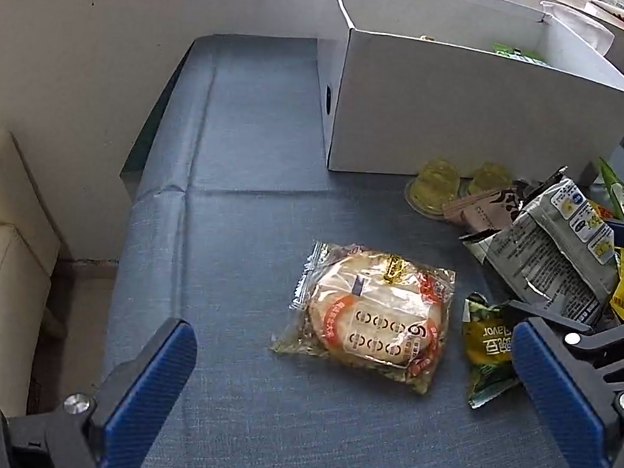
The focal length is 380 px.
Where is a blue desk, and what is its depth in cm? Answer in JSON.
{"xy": [240, 215], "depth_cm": 25.9}
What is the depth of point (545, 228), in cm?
20.3
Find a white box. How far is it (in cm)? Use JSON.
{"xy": [476, 116], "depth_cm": 27.7}
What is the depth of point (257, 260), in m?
0.24
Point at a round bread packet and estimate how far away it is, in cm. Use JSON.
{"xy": [374, 315], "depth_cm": 20.6}
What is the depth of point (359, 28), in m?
0.41
